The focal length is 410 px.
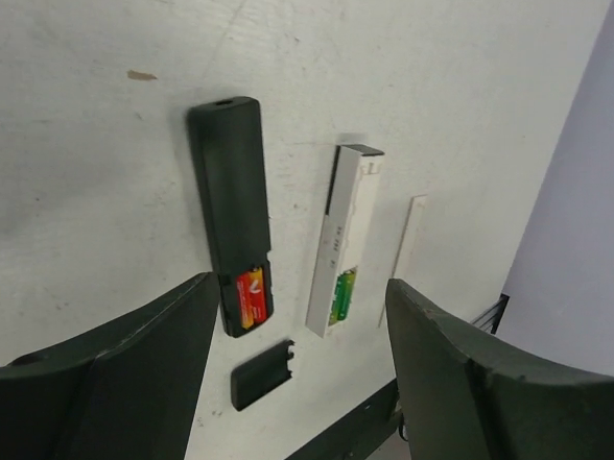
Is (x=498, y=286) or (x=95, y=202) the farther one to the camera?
(x=498, y=286)

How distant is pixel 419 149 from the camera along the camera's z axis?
0.36 m

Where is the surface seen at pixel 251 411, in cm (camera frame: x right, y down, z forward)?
(-4.5, 14.7, 32.8)

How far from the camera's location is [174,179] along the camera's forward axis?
0.21m

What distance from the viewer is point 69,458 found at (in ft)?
0.22

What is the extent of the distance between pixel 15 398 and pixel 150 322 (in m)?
0.05

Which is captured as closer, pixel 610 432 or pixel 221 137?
pixel 610 432

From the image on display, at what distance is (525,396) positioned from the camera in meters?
0.05

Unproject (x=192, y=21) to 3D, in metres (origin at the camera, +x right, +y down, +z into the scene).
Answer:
(-0.050, -0.092, 0.183)

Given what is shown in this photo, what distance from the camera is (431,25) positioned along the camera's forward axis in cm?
30.9

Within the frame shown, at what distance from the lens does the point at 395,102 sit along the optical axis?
0.31m

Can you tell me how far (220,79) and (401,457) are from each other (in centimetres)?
69.3

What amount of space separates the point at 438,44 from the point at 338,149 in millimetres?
128

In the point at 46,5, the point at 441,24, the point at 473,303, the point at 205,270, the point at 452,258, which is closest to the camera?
the point at 46,5

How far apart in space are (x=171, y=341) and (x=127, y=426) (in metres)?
0.03

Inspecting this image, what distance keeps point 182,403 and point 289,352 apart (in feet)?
0.74

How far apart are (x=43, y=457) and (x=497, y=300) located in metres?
0.84

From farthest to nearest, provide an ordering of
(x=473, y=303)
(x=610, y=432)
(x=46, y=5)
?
(x=473, y=303) → (x=46, y=5) → (x=610, y=432)

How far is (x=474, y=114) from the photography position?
41.6cm

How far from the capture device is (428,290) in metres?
0.51

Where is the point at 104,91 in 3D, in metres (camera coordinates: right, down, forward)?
(-0.082, -0.056, 0.168)

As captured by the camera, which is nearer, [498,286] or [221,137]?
[221,137]

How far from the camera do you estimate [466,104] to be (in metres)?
0.40
